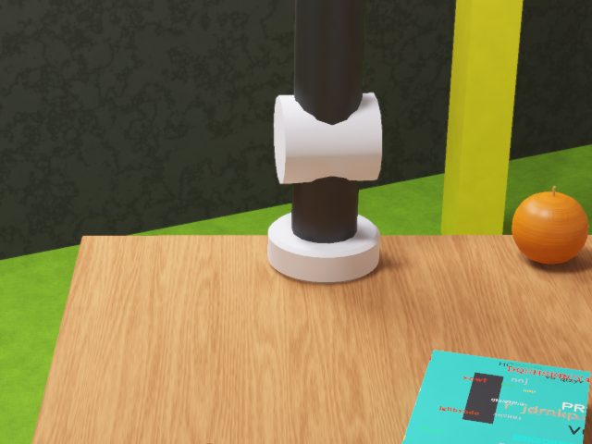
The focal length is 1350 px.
Query: Work out how far the surface at (375, 25) is from the camera's viewpoint. (Unit: cm)
Result: 377 centimeters
Query: Work out how far the surface at (410, 414) is from the camera's viewpoint. (Unit: cm)
Result: 112 centimeters
Query: Work out how far the surface at (121, 174) is from the camera's viewpoint. (Unit: cm)
Result: 357 centimeters
Query: Work out how far the surface at (284, 415) is from the camera's viewpoint. (Unit: cm)
Result: 112 centimeters
Query: Work out how far the surface at (566, 320) is from the camera's viewpoint. (Unit: cm)
Result: 128 centimeters
Query: Work out how far the surface at (370, 223) is from the camera's viewpoint. (Unit: cm)
Result: 139 centimeters
Query: How far from the camera would you say the surface at (107, 67) is in cm?
Result: 344 centimeters
